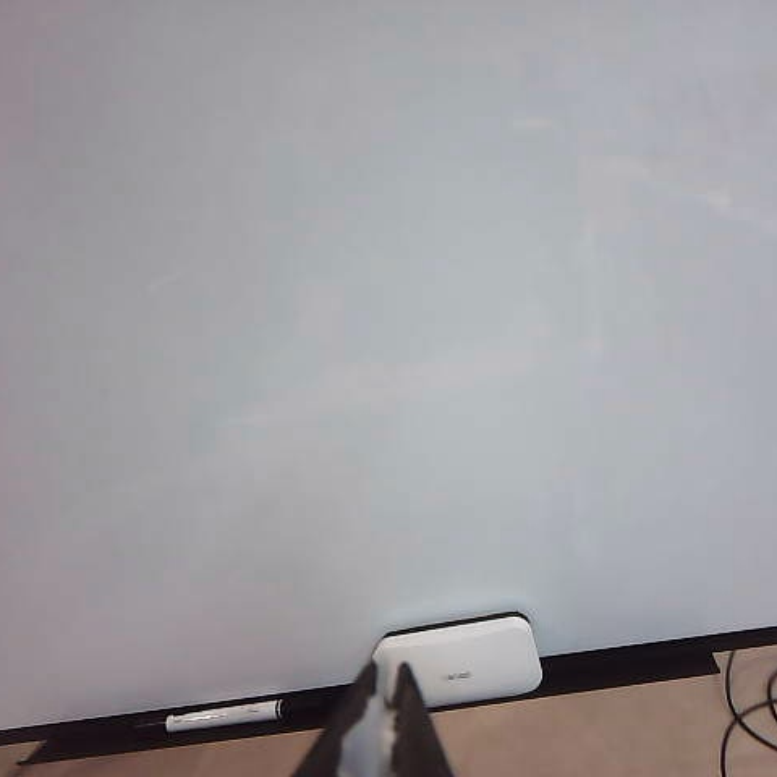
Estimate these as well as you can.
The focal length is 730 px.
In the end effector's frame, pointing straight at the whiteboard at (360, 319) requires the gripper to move down.
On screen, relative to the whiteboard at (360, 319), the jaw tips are lower.
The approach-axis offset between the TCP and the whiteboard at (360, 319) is 40.4 centimeters.
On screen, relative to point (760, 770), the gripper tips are higher.
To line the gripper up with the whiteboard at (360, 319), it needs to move 6.9 centimeters left.
